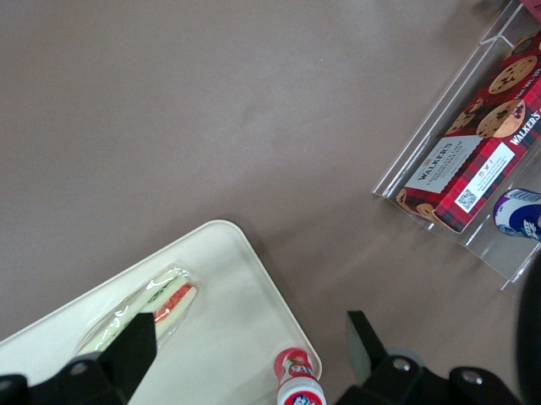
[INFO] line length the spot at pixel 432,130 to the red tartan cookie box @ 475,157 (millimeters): 115
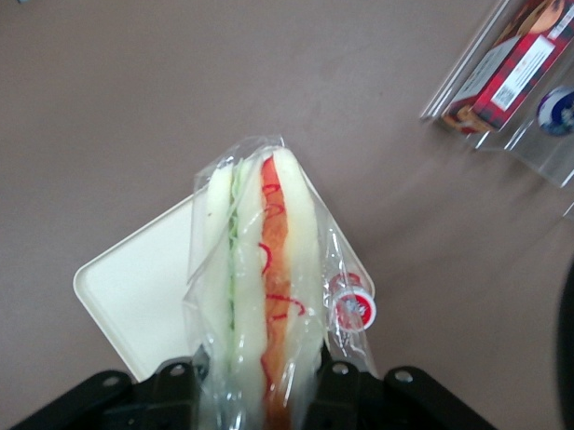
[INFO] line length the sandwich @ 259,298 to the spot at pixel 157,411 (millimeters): 55
